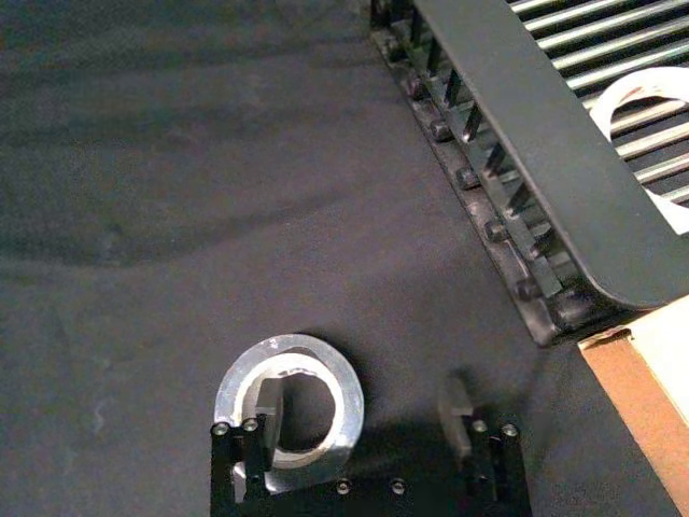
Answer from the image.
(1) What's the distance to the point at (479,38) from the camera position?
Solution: ~15.0 centimetres
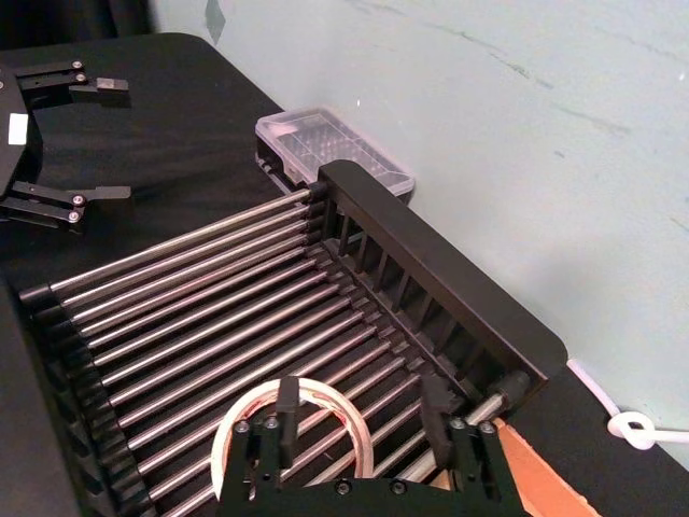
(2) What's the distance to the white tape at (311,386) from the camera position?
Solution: ~27.5 centimetres
